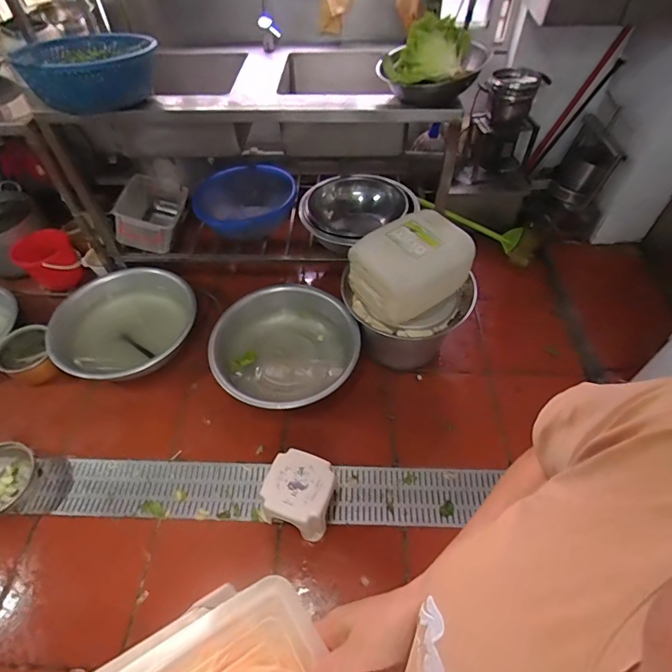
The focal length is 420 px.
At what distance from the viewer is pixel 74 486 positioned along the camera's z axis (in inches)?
57.60

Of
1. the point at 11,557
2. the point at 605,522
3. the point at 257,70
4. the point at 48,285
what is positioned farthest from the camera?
the point at 48,285

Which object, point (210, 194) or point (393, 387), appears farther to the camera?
point (210, 194)

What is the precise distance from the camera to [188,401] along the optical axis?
165.5cm

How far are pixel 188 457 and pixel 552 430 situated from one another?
4.697 feet

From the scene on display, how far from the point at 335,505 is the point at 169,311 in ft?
3.583

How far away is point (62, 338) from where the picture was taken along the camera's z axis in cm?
164.7

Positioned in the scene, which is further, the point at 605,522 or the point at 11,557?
the point at 11,557

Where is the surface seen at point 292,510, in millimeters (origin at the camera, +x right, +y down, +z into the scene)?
(-133, 528, 1277)

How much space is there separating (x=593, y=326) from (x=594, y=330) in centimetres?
1.6

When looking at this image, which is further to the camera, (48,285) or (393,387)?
(48,285)

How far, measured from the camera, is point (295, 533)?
4.546 ft

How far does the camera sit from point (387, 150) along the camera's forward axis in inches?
66.49

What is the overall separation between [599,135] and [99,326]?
7.372 feet

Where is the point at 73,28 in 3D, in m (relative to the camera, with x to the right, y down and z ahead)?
(-0.997, -1.167, 1.600)

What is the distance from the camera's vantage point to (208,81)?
1.859m

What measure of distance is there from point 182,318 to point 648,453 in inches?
72.90

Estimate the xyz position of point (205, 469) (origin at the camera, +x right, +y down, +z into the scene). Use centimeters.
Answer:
(-46.9, 48.2, 152.0)

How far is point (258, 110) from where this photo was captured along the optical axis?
1.424 meters

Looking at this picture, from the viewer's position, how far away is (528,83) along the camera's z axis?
172.4 centimetres

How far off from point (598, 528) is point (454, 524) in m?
1.296

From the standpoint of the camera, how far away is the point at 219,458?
154.7 cm

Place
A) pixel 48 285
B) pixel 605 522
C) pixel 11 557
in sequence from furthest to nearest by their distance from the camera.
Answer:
pixel 48 285
pixel 11 557
pixel 605 522
